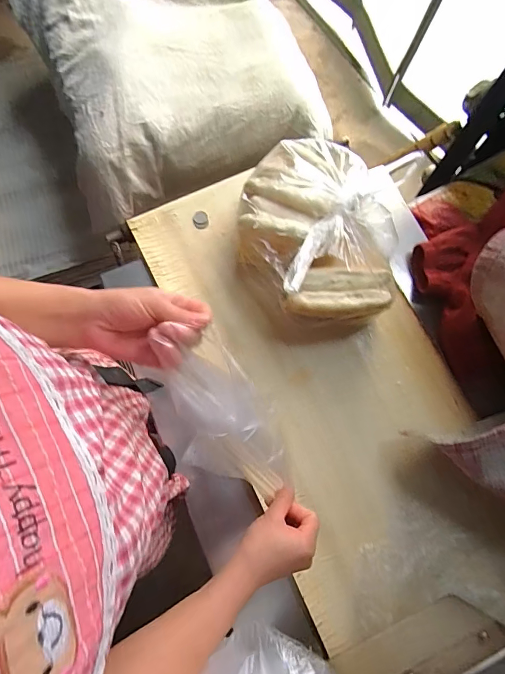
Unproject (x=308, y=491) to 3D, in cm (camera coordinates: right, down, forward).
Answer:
(8.6, 23.8, 59.2)

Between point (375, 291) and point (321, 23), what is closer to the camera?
point (375, 291)

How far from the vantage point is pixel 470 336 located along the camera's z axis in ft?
2.099

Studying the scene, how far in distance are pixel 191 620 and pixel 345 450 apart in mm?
328

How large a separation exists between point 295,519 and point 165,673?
18.7 centimetres

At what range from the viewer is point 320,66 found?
1925 millimetres

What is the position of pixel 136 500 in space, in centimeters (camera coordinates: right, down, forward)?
(-7.9, 11.2, 26.2)

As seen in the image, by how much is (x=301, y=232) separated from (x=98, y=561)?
0.473m

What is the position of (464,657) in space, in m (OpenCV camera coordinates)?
(0.210, 0.317, 0.380)

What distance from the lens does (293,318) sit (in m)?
0.615

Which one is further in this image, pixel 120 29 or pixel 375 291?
pixel 120 29

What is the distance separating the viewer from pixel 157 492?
1.032 feet

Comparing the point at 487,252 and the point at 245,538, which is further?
the point at 487,252

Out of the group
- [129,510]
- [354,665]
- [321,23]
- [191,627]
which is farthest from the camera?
[321,23]

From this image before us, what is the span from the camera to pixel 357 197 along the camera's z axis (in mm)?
557

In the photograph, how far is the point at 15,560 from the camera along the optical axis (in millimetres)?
165

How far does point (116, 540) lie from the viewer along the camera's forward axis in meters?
0.212

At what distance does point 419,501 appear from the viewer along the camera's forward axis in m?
0.591

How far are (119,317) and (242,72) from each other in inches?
26.56

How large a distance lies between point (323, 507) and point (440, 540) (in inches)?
7.23

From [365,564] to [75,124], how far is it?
92.7cm

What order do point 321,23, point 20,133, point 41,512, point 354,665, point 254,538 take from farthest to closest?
point 321,23 > point 20,133 > point 354,665 > point 254,538 > point 41,512

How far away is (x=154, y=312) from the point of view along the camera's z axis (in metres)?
0.339
